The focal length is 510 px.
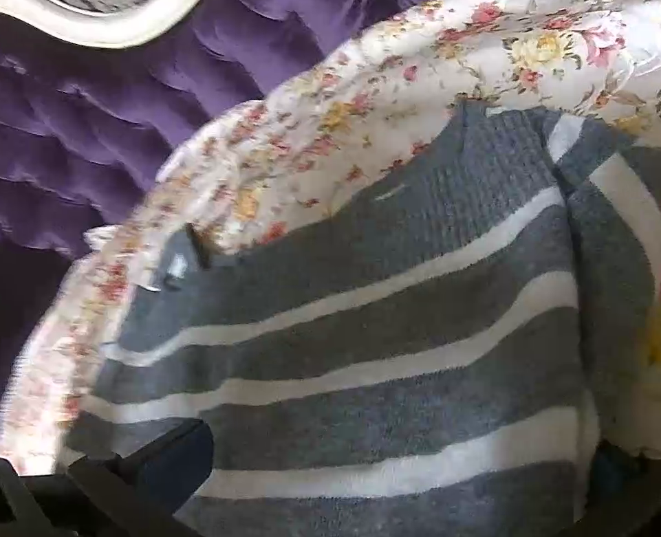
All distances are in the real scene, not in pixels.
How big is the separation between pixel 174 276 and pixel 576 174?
0.278 meters

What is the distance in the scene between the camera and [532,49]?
230 mm

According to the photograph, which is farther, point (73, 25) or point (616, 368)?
point (73, 25)

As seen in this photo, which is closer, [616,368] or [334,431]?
[616,368]

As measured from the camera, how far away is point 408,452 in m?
0.147

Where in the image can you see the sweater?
(376, 352)

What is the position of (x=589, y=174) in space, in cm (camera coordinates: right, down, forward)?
(8.6, -3.3, 15.6)

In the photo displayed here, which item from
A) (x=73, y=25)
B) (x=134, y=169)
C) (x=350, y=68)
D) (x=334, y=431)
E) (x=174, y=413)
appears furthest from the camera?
(x=134, y=169)

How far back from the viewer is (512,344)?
14.3cm

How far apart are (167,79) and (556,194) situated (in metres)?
0.513

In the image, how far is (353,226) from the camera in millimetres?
247

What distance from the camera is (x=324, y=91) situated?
39.2cm

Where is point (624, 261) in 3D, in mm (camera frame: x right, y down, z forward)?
(84, -3, 130)

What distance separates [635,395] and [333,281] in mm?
138

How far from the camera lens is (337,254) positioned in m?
0.242

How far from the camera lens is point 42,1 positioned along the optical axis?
1.754 feet

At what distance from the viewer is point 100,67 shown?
581mm
